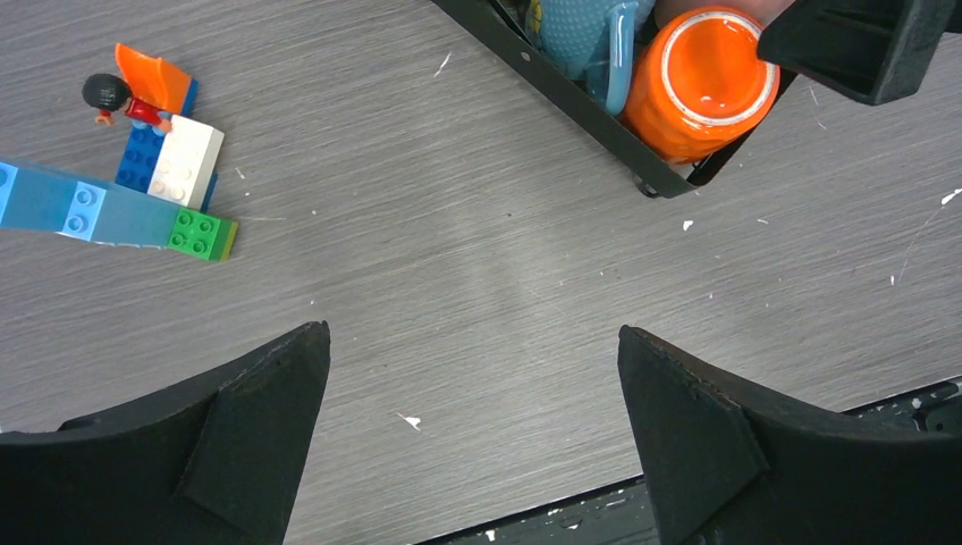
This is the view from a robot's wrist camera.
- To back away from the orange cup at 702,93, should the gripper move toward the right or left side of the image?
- Left.
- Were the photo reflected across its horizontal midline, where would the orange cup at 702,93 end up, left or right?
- Right.
